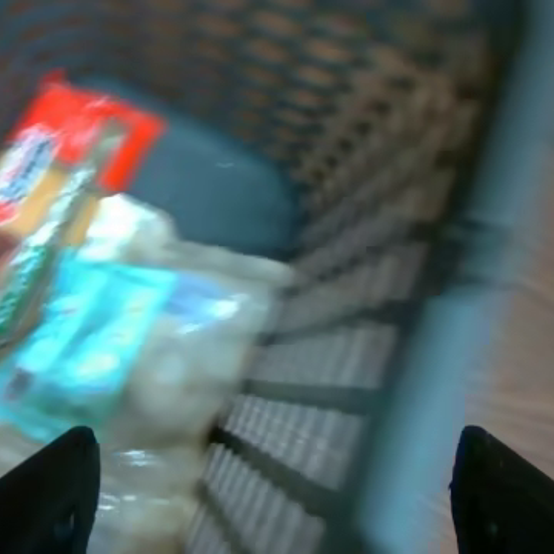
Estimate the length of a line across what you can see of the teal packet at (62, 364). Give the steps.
Actual size ≈ 12.5 cm
Opposite edges: (26, 432), (117, 265)
Size in the image = √((117 − 26)² + (432 − 265)²) = 190 px
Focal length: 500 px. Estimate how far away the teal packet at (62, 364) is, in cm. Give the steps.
Depth = focal length × actual size ÷ size in the image = 500 × 12.5 ÷ 190 = 32.9 cm
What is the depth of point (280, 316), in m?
0.348
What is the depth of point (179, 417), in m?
0.337
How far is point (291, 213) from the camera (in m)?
0.408
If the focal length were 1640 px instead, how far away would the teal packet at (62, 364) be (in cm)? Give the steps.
Depth = focal length × actual size ÷ size in the image = 1640 × 12.5 ÷ 190 = 107.9 cm
